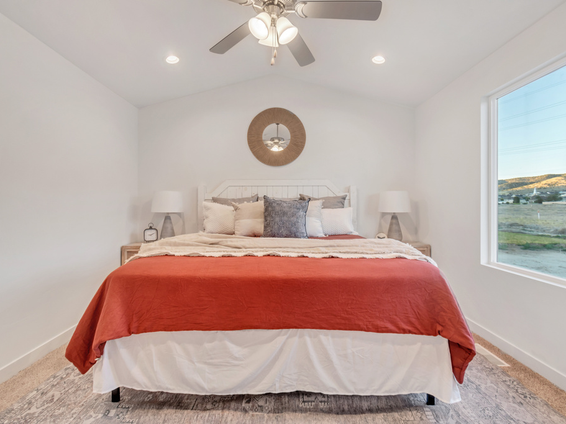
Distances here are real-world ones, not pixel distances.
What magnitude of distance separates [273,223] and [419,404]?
1604 millimetres

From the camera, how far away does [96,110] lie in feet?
8.89

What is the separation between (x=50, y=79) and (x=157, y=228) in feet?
6.13

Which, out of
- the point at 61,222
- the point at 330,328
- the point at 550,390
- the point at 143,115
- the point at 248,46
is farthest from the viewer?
the point at 143,115

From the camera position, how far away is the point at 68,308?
2.34 m

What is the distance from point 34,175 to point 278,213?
75.0 inches

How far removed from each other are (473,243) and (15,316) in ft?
12.1

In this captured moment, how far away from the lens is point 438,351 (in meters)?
1.46

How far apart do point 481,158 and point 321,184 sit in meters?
1.66

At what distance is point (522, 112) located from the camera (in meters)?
2.23

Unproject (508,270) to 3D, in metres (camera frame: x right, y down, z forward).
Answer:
(1.78, 0.47, 2.25)

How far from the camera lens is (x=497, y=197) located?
2.45 meters

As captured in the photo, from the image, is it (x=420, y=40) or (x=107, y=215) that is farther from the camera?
(x=107, y=215)

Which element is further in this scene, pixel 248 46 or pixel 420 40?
pixel 248 46

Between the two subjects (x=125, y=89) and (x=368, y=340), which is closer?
(x=368, y=340)

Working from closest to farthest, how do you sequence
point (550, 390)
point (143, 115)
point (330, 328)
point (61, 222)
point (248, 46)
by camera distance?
point (330, 328) < point (550, 390) < point (61, 222) < point (248, 46) < point (143, 115)

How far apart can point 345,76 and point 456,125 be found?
4.24 ft

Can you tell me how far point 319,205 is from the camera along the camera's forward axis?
2919mm

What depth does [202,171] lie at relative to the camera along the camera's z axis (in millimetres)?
3544

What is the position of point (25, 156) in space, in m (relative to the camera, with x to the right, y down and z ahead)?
(-1.86, -0.40, 1.94)

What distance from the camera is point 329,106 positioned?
361 cm

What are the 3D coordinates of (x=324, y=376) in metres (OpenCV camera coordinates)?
(0.22, 0.87, 1.47)

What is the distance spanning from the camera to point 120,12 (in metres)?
1.98
